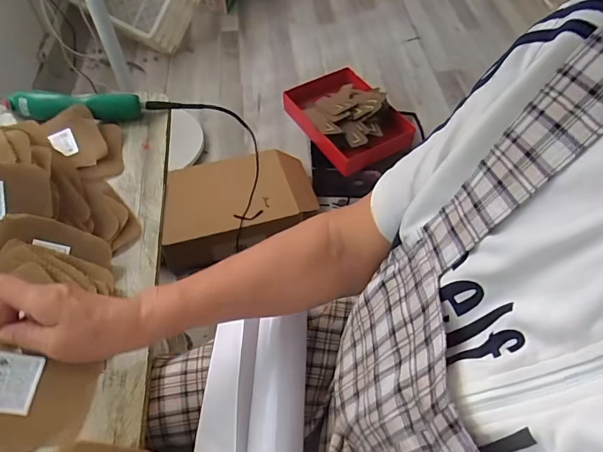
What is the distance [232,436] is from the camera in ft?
1.38

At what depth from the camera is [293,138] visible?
1.50m

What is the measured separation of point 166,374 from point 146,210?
23.1 cm

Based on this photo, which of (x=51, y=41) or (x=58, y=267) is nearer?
(x=58, y=267)

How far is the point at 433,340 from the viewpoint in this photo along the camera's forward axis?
260 mm

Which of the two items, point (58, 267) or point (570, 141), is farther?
point (58, 267)

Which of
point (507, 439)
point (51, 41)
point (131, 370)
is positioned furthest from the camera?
point (51, 41)

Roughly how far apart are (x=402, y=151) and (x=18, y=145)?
0.91 metres

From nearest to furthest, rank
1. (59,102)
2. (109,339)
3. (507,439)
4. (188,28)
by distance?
(507,439) → (109,339) → (59,102) → (188,28)

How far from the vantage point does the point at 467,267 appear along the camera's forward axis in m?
0.26

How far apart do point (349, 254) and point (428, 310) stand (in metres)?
0.14

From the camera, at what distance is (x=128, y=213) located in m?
0.59

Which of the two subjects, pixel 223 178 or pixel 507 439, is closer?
pixel 507 439

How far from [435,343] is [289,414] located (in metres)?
0.24

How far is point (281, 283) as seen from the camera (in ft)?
1.35

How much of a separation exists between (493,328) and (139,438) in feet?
1.20

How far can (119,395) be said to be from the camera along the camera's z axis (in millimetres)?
459

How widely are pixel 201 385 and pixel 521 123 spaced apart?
1.329 ft

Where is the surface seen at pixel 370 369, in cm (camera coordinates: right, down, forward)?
(5.1, 10.5, 31.7)

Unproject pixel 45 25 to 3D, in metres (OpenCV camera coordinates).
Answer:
(-0.911, -0.715, 1.536)

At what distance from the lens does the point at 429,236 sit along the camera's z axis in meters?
0.30

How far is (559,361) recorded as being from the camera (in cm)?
21.3

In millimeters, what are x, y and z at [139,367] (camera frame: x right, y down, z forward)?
(-177, 155, 473)
